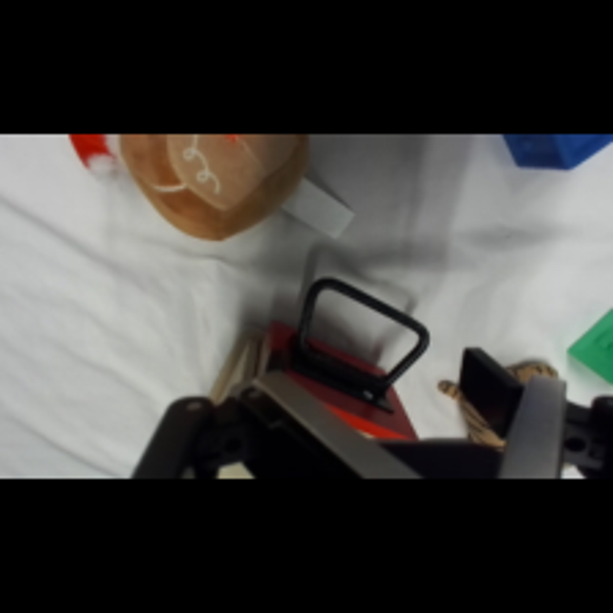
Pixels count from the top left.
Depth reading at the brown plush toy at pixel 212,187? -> The brown plush toy at pixel 212,187 is at a depth of 180 mm.
